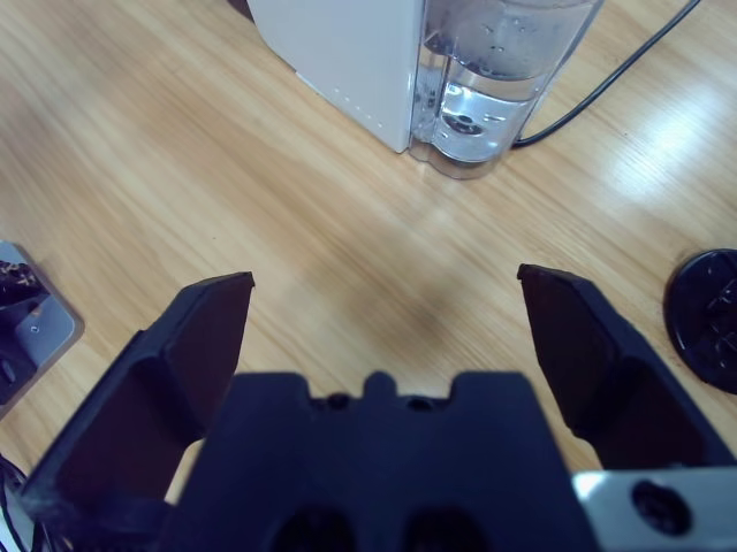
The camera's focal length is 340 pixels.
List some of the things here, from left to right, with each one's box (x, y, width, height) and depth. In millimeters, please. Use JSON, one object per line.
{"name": "white coffee machine", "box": [248, 0, 355, 177], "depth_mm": 203}
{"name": "black round object", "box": [664, 250, 73, 144], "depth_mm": 248}

